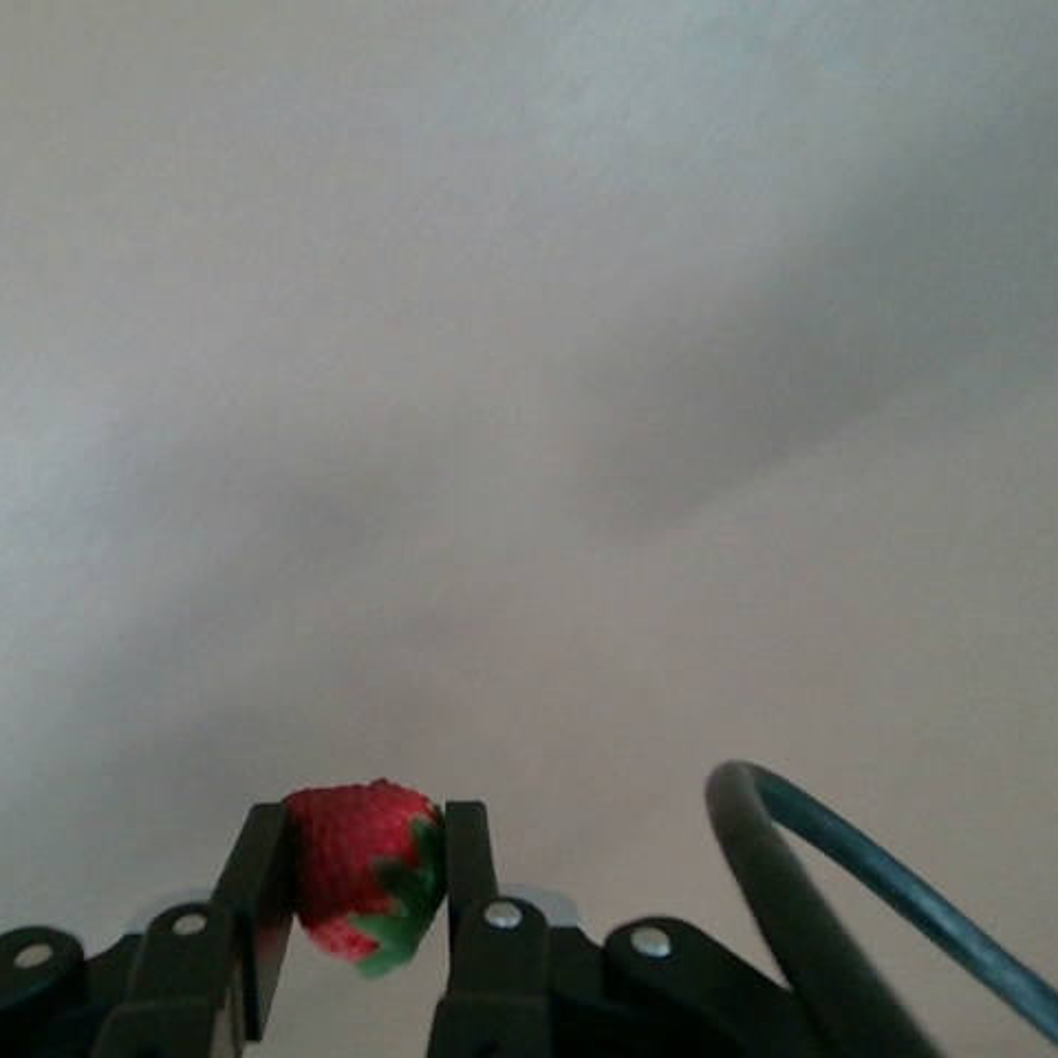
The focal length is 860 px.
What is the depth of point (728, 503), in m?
0.301
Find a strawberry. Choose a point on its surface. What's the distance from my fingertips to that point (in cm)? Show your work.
Where the fingertips would meet: at (368, 843), depth: about 16.4 cm
Strawberry: at (362, 871), depth: about 14.4 cm
Ahead = object depth - fingertip depth = 14.4 - 16.4 = -2.0 cm
Right of the fingertips: about 0.0 cm
Down from the fingertips: about -0.2 cm
Distance = sqrt(ahead^2 + right^2 + down^2) = sqrt((-2.0)^2 + 0.0^2 + (-0.2)^2) = 2.0 cm
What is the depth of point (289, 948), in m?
0.366
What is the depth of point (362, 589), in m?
0.315
